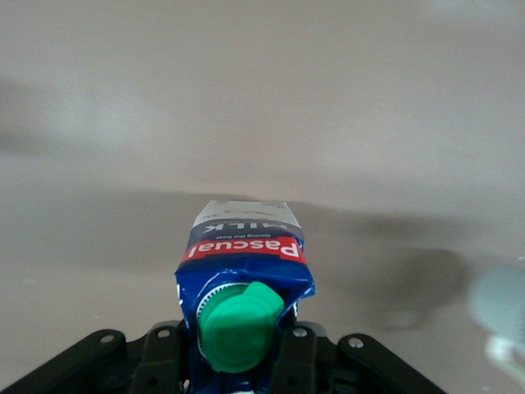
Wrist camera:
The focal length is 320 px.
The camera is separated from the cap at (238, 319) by 11.6 cm.
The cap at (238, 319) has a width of 2.7 cm.
